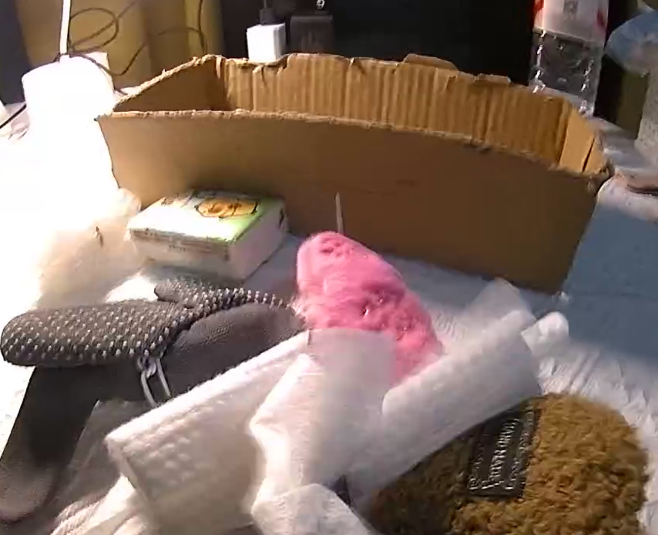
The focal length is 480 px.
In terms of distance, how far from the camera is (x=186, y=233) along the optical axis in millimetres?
206

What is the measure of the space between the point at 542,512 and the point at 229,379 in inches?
3.65

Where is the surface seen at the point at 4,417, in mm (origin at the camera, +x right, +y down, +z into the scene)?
(-130, 54, 151)

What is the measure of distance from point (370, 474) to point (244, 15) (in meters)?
0.722

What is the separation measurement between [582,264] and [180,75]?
283 millimetres

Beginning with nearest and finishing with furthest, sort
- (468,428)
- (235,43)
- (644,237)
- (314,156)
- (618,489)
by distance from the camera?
(618,489) < (468,428) < (314,156) < (644,237) < (235,43)

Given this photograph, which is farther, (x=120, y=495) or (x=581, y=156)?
(x=581, y=156)

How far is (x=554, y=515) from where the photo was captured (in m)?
0.083

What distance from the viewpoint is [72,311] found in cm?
14.9

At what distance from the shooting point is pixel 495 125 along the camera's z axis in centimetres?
28.6

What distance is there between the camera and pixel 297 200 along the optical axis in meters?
0.232

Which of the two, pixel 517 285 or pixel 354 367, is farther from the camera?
pixel 517 285

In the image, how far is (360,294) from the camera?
14.5 centimetres

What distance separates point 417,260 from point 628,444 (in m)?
0.148

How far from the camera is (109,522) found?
102 mm

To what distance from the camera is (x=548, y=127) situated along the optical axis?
0.272 meters

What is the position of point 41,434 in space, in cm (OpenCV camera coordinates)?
(-9.9, 5.3, 13.5)

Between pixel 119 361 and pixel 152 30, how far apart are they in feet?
2.014

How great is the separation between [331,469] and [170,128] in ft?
0.630

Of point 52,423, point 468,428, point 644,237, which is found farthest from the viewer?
point 644,237

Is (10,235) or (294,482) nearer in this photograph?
(294,482)

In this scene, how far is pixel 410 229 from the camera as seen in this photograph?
21.9cm

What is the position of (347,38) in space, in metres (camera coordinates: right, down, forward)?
(0.036, -0.408, 0.770)
